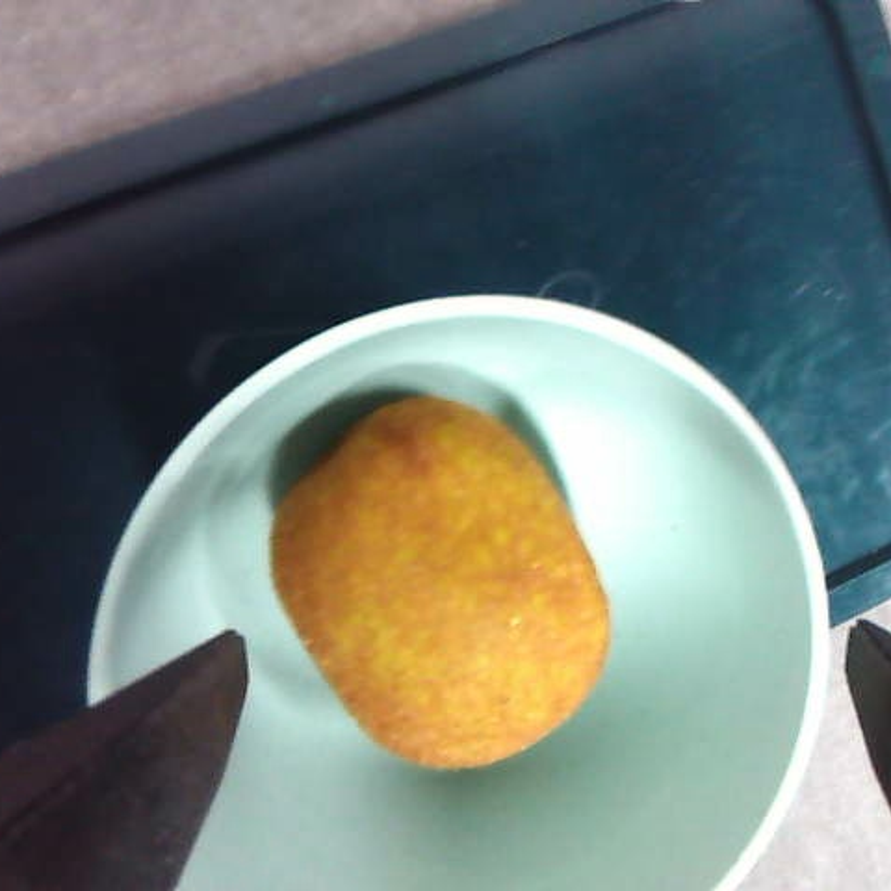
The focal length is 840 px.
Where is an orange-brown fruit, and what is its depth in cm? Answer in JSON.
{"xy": [440, 581], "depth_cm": 14.3}
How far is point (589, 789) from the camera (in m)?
0.173
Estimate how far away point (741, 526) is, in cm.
16.3
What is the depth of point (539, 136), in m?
0.192
